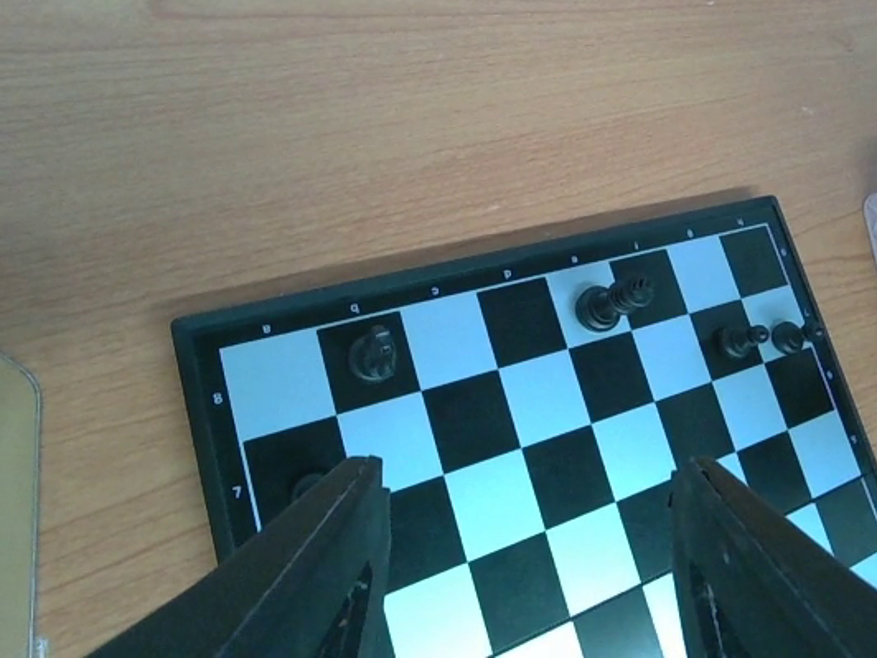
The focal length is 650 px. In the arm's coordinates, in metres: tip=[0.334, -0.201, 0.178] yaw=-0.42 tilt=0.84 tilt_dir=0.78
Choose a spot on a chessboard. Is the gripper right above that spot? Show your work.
Chessboard: pixel (529, 386)
Where the gripper would land: (371, 492)
Error right in the image ≈ 0.057 m
Error up in the image ≈ 0.040 m
Image right, in the arm's axes = (cos(yaw), sin(yaw)) = (cos(-0.42), sin(-0.42)) = (0.913, -0.408)
Image up, in the arm's axes = (-sin(yaw), cos(yaw)) = (0.408, 0.913)
Move = error right · image right + error up · image up = 0.057 · (0.913, -0.408) + 0.040 · (0.408, 0.913) = (0.068, 0.013) m
Target = tip + move = (0.334, -0.201) + (0.068, 0.013) = (0.402, -0.188) m
Length of the move = √(0.068² + 0.013²) = 0.069 m
Lined up (within 0.02 m)? 0.069 ≥ 0.02, so no
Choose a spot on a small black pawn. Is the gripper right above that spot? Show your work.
Small black pawn: pixel (602, 304)
Where the gripper would land: (371, 492)
Error right in the image ≈ 0.083 m
Error up in the image ≈ 0.072 m
Image right, in the arm's axes = (cos(yaw), sin(yaw)) = (cos(-0.42), sin(-0.42)) = (0.913, -0.408)
Image up, in the arm's axes = (-sin(yaw), cos(yaw)) = (0.408, 0.913)
Move = error right · image right + error up · image up = 0.083 · (0.913, -0.408) + 0.072 · (0.408, 0.913) = (0.105, 0.032) m
Target = tip + move = (0.334, -0.201) + (0.105, 0.032) = (0.439, -0.169) m
Length of the move = √(0.105² + 0.032²) = 0.110 m
Lined up (within 0.02 m)? 0.110 ≥ 0.02, so no
